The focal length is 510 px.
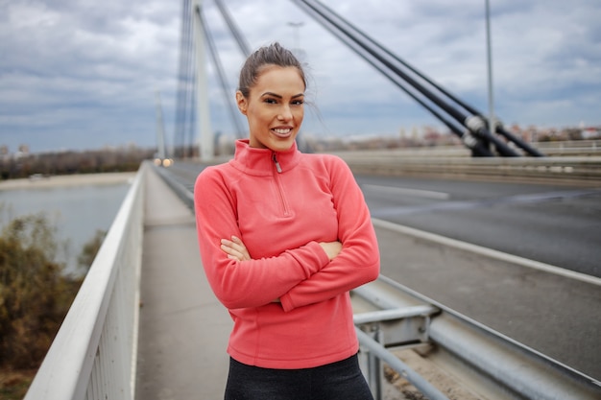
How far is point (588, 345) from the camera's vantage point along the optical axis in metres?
2.71

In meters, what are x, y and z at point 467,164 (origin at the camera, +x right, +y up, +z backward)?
(5.06, 1.08, -15.34)

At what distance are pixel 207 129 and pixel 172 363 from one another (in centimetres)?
3359

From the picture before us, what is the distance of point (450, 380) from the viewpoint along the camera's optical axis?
8.00 ft

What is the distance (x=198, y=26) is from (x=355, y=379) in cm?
3294

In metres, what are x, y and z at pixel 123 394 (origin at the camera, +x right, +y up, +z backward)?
(-0.76, -0.84, -2.17)

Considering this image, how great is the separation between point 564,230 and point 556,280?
2.24 m

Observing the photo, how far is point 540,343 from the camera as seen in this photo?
2.84 meters

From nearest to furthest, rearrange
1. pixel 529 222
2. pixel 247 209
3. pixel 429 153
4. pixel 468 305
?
pixel 247 209 → pixel 468 305 → pixel 529 222 → pixel 429 153

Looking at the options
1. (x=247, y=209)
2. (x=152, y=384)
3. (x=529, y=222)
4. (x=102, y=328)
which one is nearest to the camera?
(x=247, y=209)

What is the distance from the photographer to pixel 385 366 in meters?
2.81

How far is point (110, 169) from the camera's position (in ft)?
211

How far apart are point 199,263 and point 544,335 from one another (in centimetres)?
379

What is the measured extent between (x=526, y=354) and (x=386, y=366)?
1.32 meters

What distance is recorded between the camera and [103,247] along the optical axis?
299 centimetres

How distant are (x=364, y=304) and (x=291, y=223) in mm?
1389

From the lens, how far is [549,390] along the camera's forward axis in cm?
145

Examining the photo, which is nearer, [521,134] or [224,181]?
[224,181]

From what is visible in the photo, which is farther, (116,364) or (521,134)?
(521,134)

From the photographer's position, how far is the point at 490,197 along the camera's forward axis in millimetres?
10297

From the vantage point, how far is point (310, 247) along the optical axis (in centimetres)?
143

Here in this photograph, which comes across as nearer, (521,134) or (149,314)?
(149,314)

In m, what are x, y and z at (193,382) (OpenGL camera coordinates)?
(-0.61, -1.04, -2.89)
